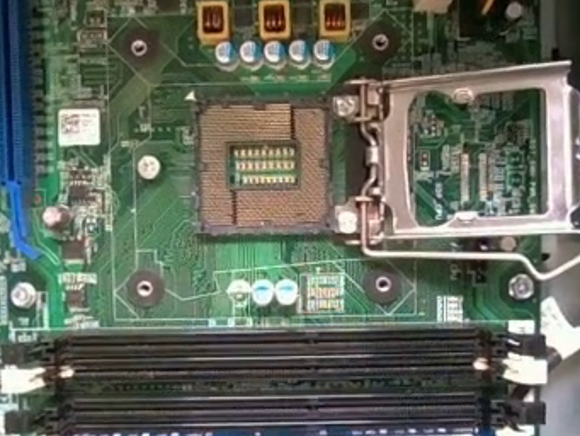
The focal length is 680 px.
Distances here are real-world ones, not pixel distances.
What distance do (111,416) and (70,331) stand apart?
3.0cm

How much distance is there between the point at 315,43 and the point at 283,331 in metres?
0.09

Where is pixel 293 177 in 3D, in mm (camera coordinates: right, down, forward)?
(1, -12, 211)

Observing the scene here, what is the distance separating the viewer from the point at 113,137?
0.21 meters

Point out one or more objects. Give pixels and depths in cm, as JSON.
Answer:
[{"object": "open processor socket", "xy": [264, 167], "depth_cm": 21.2}]

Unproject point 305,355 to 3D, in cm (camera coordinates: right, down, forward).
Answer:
(0.5, 4.3, 20.7)

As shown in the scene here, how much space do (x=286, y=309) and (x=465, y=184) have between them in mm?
68

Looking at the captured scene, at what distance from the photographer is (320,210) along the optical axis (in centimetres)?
21.1

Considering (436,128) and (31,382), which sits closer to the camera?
(31,382)

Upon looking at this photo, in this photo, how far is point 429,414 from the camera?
0.21 meters

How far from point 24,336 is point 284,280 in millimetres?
85

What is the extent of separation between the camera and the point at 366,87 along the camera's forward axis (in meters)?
0.21

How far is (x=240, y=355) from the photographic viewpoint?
207 millimetres

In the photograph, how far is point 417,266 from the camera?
212 mm

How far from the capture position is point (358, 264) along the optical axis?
0.21 meters

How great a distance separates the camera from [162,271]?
0.21m
